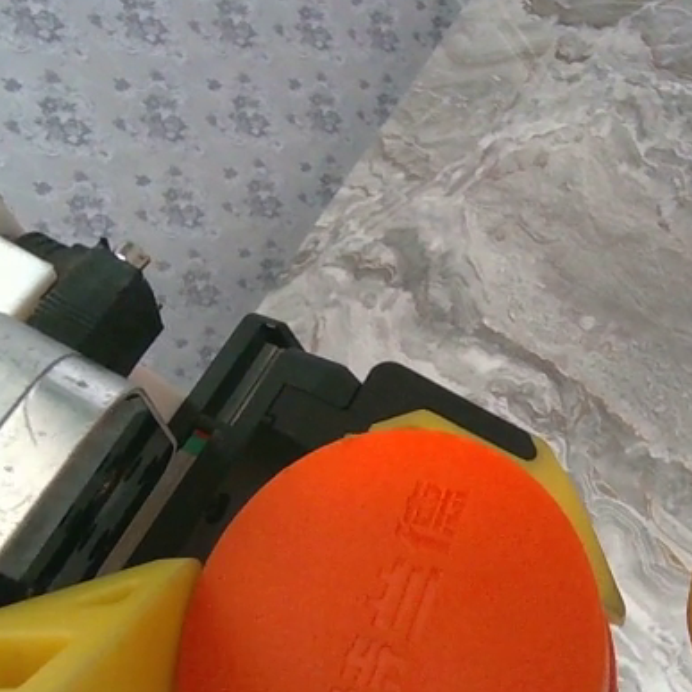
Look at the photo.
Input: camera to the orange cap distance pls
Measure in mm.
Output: From the viewpoint of this photo, the orange cap is 76 millimetres away.
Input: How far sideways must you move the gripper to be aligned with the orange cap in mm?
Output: The arm's lateral step to align the jaws with the orange cap is 6 millimetres left.
